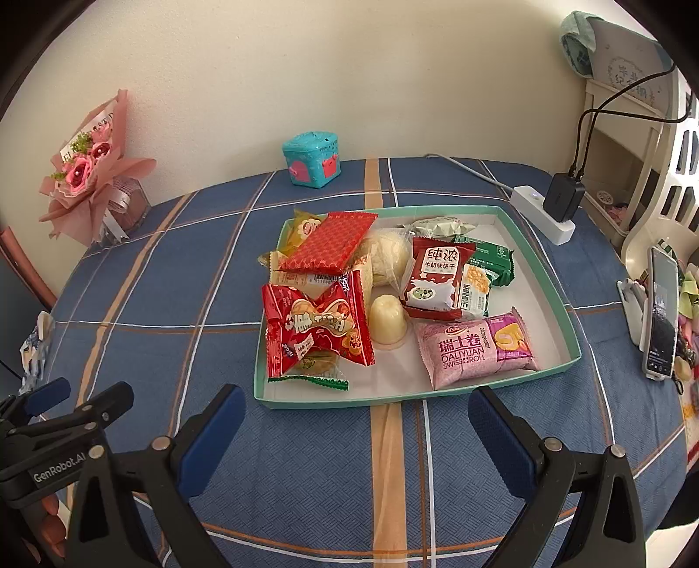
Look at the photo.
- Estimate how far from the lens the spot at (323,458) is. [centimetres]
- 19 centimetres
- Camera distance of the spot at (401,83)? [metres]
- 0.36 metres
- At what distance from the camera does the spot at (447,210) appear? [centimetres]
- 32 centimetres
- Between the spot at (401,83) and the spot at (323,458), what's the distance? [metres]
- 0.57 metres
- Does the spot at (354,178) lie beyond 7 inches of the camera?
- Yes
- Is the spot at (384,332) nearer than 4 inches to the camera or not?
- No
